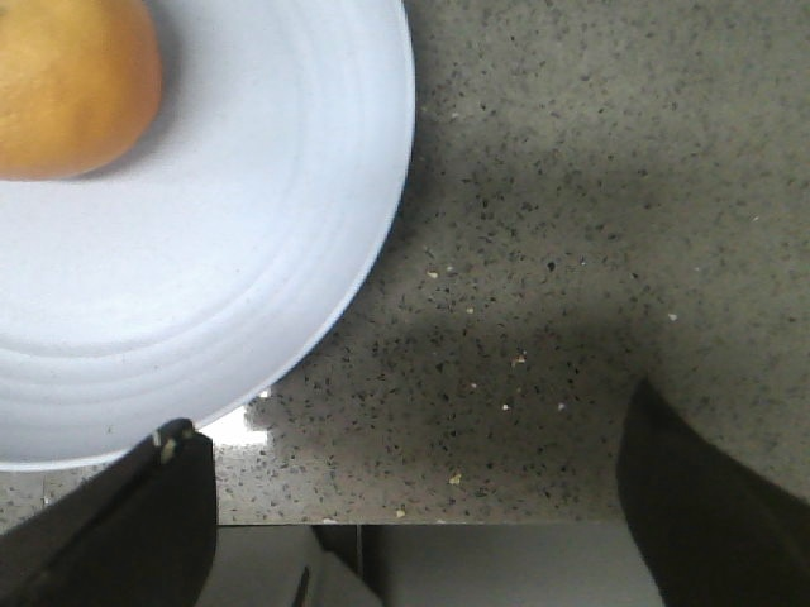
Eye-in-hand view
How far away along the pointing direction is the plate located at (175, 275) from the gripper fingertips, in millimeters? Digits only.

107

The orange located at (80, 60): nearer than 310mm to the end effector's fingertips? True or false?

True.

Need the left-right offset of the plate located at (175, 275) wrt the fingertips. Give it in millimeters.

left: 82

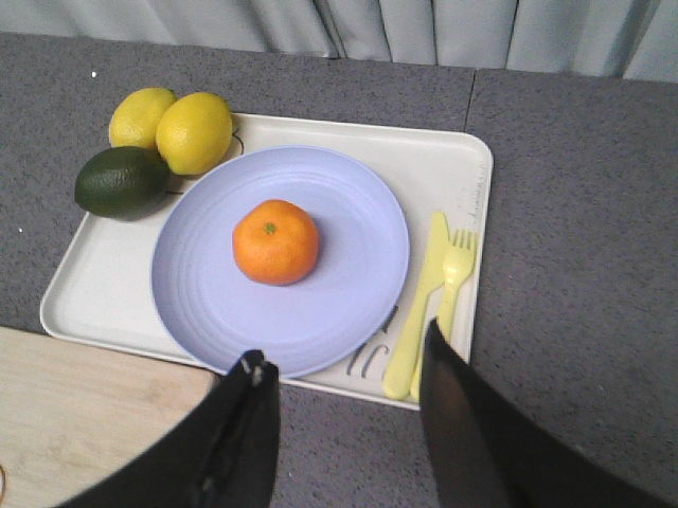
How far away along the pointing direction is the orange located at (277, 238) from the gripper fingertips, in millimeters? Digits only.

288

The plate located at (307, 323): nearer than 600mm to the end effector's fingertips? True or false?

True.

Need the left-right offset of the orange located at (277, 238) wrt the fingertips. Give it in millimeters.

left: 52

